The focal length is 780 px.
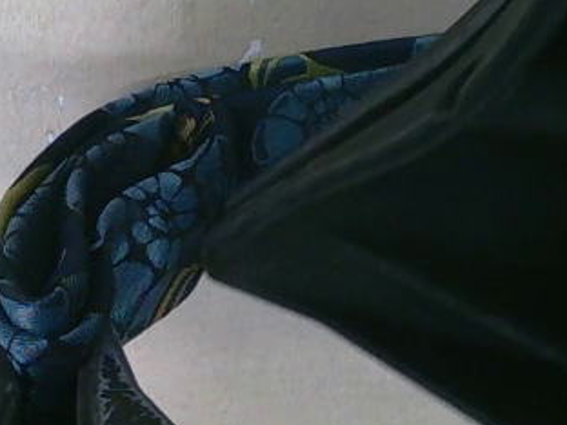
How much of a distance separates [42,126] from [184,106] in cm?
4.0

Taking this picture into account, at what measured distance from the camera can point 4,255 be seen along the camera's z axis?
0.13 meters

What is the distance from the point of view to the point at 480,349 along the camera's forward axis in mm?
143

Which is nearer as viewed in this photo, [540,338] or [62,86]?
[540,338]

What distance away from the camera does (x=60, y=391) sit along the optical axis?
11.3 centimetres

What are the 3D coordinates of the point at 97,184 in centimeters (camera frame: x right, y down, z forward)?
(-3.7, -0.6, 15.2)

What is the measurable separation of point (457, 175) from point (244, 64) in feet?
0.28

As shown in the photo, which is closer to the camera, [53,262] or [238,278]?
[53,262]

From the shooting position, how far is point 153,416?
97 mm

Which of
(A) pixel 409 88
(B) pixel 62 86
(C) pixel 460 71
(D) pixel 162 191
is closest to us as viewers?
(C) pixel 460 71

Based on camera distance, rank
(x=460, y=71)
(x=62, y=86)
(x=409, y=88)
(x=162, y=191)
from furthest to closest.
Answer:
(x=62, y=86) → (x=162, y=191) → (x=409, y=88) → (x=460, y=71)

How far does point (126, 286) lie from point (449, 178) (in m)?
0.06

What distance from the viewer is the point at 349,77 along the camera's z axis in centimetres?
19.1

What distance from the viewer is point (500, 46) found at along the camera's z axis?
0.10m

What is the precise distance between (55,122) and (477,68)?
0.388 feet

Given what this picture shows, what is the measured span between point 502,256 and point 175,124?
80 mm

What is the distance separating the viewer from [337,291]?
0.15 metres

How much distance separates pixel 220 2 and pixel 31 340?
105 mm

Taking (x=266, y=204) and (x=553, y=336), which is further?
(x=266, y=204)

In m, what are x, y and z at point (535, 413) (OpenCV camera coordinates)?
(0.039, 0.032, 0.137)

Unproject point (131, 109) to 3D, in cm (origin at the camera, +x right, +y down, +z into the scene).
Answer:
(-3.5, -2.4, 17.7)

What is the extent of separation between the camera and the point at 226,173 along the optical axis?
0.573 feet

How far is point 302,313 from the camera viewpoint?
0.16 meters
